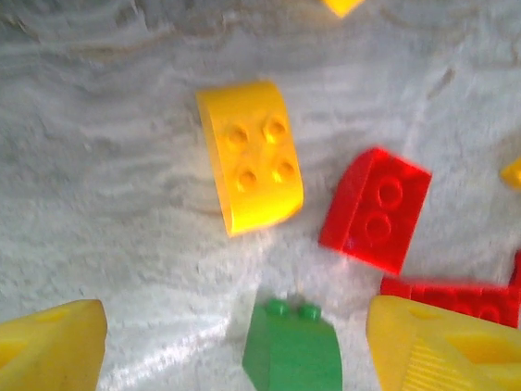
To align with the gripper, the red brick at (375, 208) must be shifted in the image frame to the left.
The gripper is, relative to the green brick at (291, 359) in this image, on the left.
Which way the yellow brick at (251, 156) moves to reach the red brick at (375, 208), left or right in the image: right.
